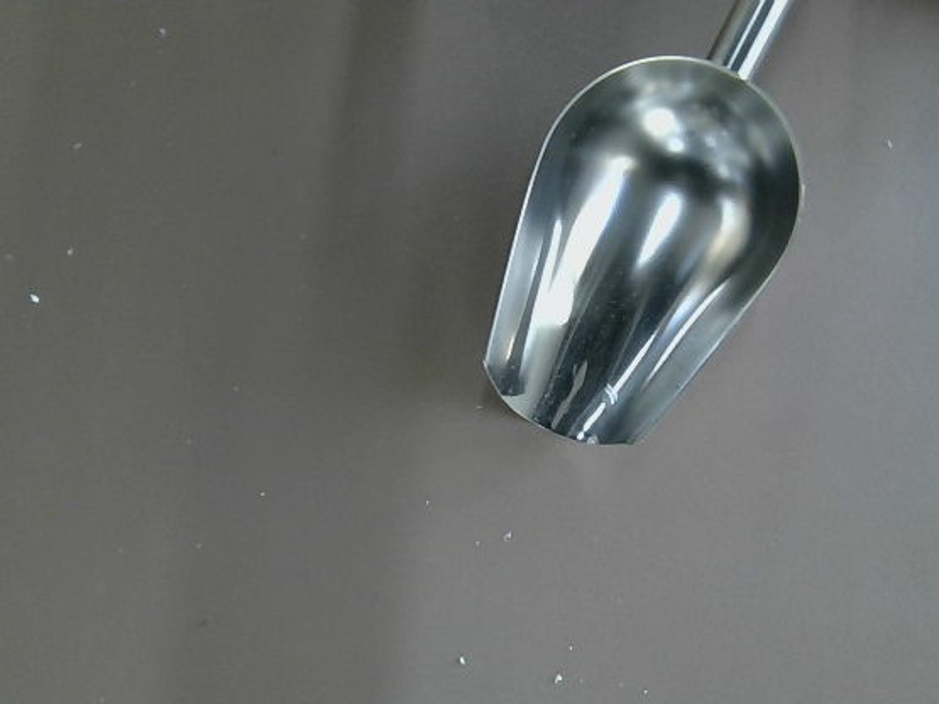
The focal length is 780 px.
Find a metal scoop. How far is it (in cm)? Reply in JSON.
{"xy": [660, 215], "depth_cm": 30.2}
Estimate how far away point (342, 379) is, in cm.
32.0
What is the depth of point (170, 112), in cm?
31.5
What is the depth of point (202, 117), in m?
0.316
